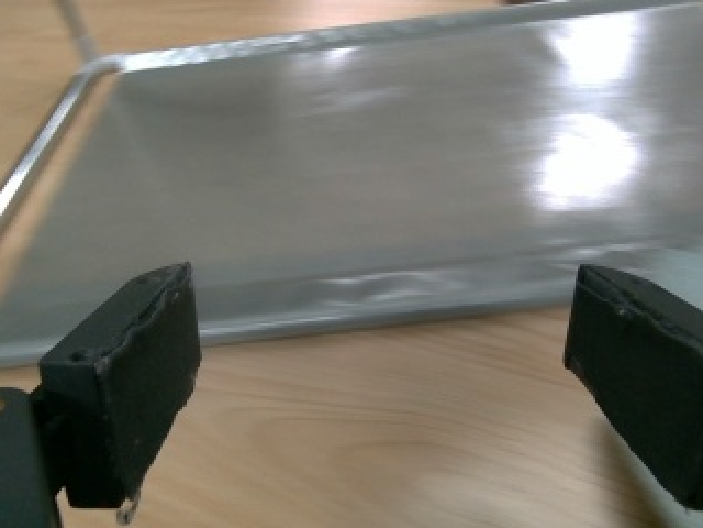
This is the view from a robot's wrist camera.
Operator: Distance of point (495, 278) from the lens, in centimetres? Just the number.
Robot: 19.2
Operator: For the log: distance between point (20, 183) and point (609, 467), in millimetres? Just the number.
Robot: 310
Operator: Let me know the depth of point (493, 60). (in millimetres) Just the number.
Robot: 314
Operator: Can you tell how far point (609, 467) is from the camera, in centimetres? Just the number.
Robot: 14.1
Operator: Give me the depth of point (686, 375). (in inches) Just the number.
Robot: 2.6
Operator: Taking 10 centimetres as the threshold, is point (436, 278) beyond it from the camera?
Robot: Yes.
